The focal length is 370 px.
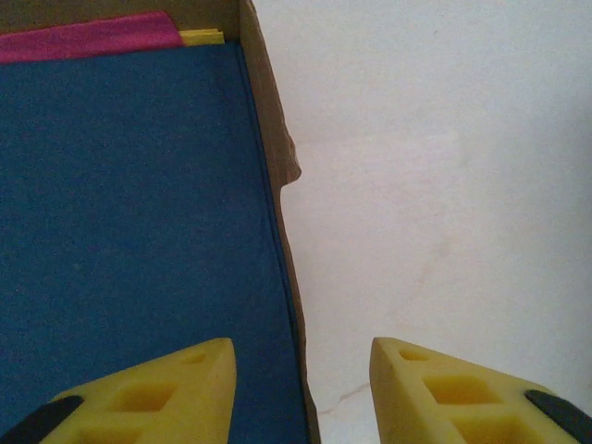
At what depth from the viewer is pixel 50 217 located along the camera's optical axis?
0.132 m

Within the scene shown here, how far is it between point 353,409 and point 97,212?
0.468 ft

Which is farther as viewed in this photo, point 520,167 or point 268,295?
point 520,167

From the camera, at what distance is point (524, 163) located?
7.16 inches

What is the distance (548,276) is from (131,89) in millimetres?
213

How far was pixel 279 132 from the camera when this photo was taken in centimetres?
11.5

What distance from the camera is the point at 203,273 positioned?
14.2 cm

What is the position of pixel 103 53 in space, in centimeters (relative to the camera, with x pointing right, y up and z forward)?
(-6.9, 6.0, 12.9)

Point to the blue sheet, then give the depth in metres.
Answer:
[129,203], 0.136 metres

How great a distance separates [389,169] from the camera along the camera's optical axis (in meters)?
0.171

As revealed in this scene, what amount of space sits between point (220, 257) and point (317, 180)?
0.056 m

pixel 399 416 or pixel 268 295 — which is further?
pixel 268 295

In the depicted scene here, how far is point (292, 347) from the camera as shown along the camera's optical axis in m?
0.148

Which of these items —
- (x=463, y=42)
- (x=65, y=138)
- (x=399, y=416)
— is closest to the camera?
(x=399, y=416)

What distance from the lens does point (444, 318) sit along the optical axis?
17.8 cm

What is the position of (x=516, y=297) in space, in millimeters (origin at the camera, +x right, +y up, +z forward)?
(112, -39, 184)

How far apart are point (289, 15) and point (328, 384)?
0.556 feet

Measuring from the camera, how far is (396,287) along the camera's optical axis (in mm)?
174
